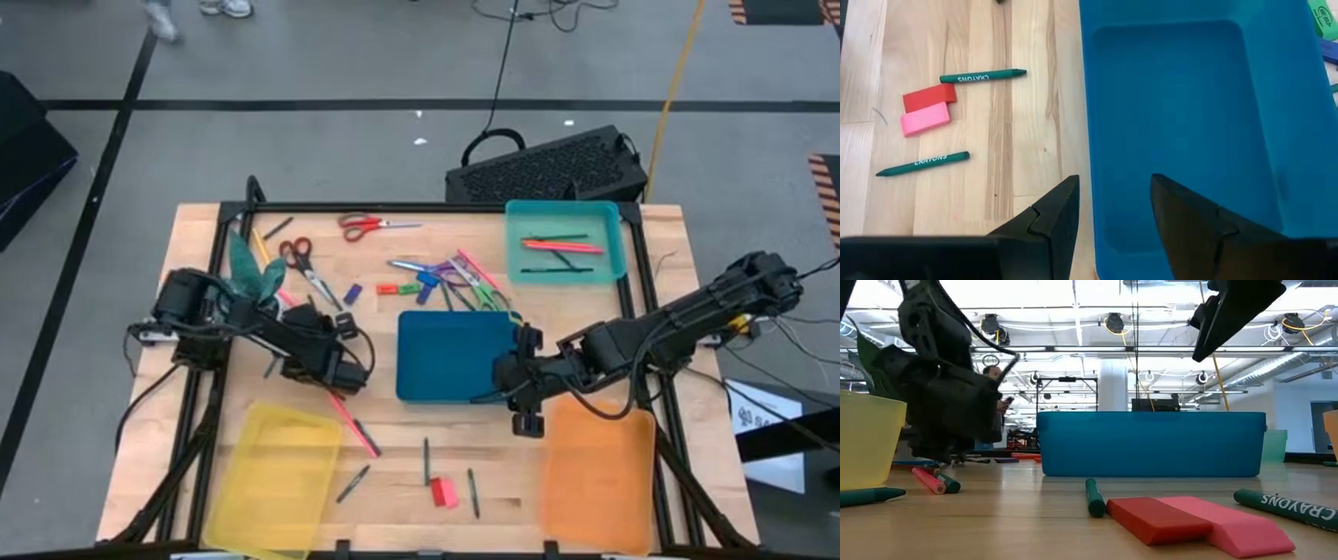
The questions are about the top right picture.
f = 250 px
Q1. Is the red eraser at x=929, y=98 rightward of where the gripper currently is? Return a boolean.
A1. False

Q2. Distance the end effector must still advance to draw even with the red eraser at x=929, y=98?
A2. 15.3 centimetres.

